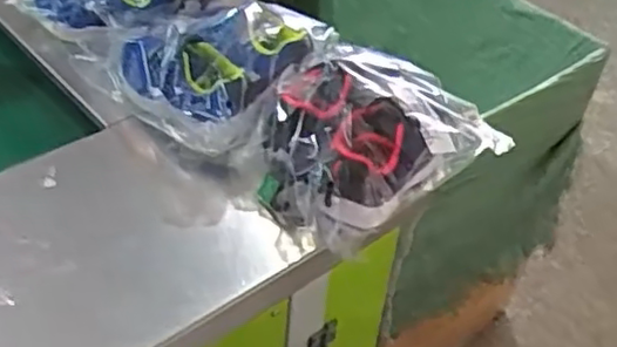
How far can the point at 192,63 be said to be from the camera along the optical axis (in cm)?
69.6

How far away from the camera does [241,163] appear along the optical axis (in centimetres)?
68.4

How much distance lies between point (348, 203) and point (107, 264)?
200 millimetres

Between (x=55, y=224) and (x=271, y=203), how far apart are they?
0.179 m

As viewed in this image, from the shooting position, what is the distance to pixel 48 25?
0.810m

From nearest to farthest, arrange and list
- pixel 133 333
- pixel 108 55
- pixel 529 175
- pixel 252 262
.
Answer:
pixel 133 333 < pixel 252 262 < pixel 108 55 < pixel 529 175

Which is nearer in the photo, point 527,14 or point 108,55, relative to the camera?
point 108,55

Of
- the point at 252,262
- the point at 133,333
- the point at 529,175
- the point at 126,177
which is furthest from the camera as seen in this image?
the point at 529,175

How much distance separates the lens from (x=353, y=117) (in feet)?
2.112

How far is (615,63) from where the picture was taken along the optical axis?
210.4 centimetres

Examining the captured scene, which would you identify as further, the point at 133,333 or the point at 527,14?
the point at 527,14

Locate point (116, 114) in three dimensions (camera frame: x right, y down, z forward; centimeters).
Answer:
(-18.6, -5.7, 74.1)

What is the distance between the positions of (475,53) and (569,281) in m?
0.587

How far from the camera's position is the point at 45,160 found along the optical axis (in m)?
0.679

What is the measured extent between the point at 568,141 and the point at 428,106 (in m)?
0.543

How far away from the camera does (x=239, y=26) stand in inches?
28.83

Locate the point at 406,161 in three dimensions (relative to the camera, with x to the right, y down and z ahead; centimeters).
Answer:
(8.3, -1.0, 63.1)

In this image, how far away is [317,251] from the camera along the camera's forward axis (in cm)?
62.6

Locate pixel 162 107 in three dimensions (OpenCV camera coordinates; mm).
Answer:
(-137, -62, 714)

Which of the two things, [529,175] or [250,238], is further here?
[529,175]

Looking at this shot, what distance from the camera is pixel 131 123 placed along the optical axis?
73.3 centimetres

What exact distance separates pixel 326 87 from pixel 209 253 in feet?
0.617

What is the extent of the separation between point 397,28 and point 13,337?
0.995m
